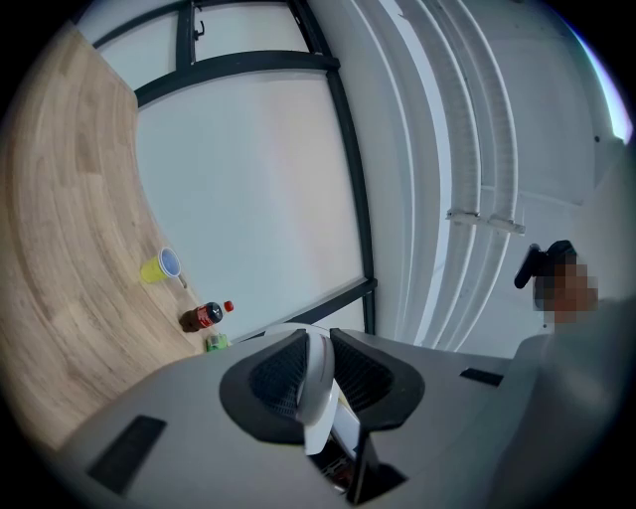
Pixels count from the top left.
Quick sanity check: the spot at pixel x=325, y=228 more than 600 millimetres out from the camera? yes
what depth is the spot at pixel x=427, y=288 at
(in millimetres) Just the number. 982
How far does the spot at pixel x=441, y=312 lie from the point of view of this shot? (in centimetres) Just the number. 96.0
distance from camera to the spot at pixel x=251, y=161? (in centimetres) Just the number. 67.3
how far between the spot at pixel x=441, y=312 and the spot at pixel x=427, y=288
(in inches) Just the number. 10.2
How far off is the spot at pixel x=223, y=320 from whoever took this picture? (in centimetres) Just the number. 85.9
